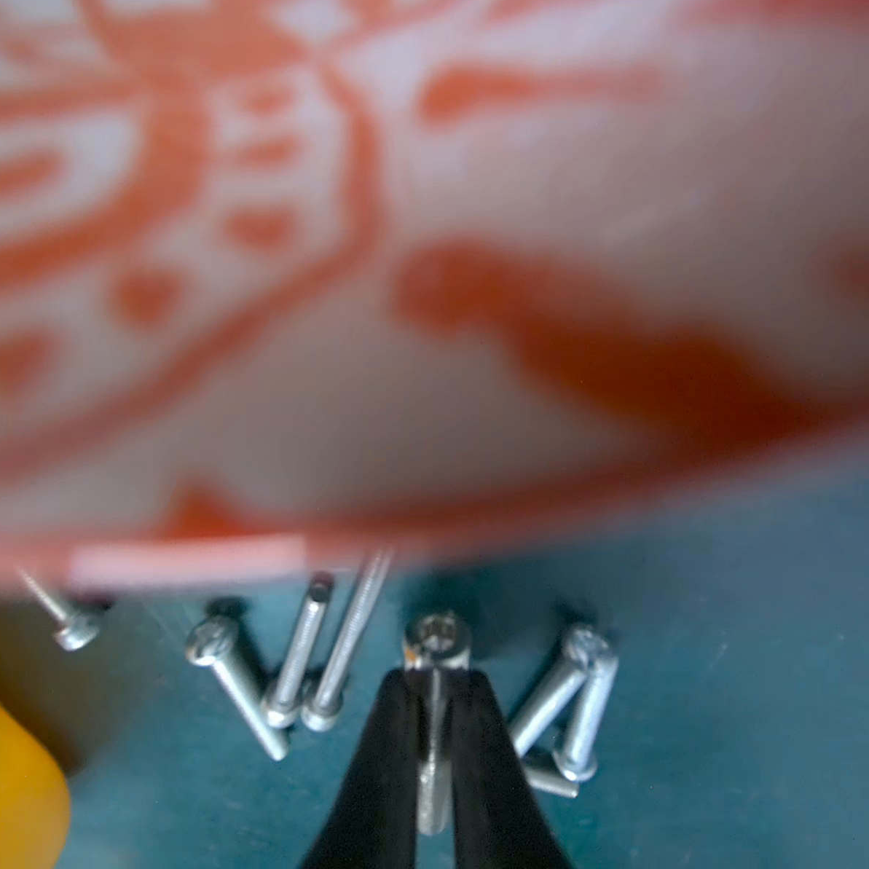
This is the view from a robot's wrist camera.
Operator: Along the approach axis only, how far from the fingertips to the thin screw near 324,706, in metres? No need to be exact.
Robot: Still 0.01 metres.
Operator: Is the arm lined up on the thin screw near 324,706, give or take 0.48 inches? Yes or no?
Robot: no
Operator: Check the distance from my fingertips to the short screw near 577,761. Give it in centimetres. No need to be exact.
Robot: About 4 centimetres.
